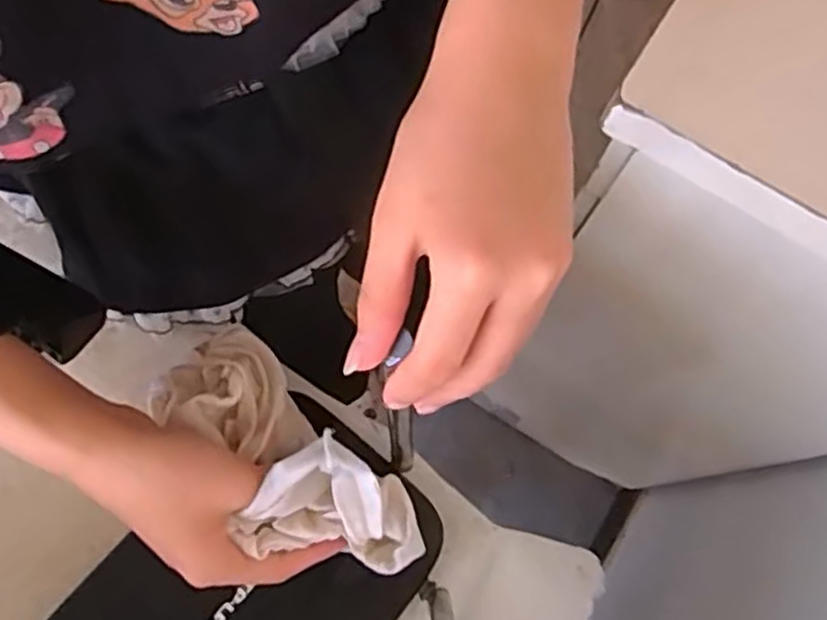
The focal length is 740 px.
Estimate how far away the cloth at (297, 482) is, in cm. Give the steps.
Endpoints: (174, 366), (387, 574)
Real size ≈ 14.2 cm
Size in pixels = √((387 - 174)² + (574 - 366)²) = 298 px
Distance = focal length · real size / size in pixels = 740 · 14.2 / 298 = 35.3 cm
